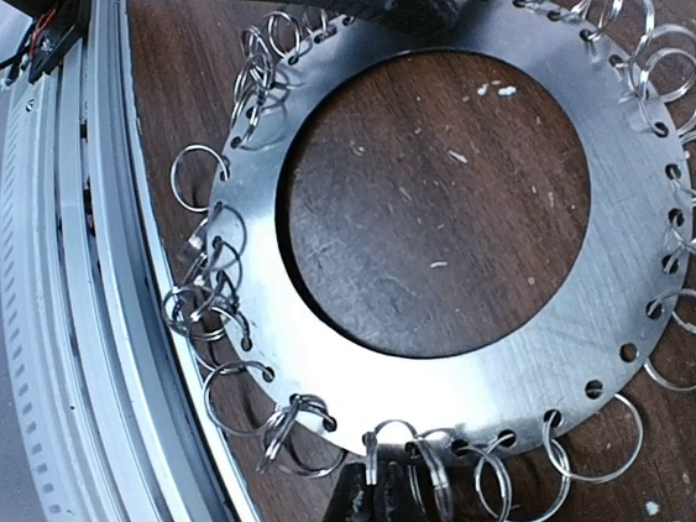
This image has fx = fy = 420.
Who is nearer to the camera, the surface at (118, 252) or the surface at (438, 412)?
The surface at (438, 412).

Compute the depth of the surface at (15, 370) in camera coordinates.
7.3 inches.

What's the depth to the surface at (127, 408)?
5.6 inches.

Estimate how far from the lens the surface at (40, 324) is.
6.9 inches.

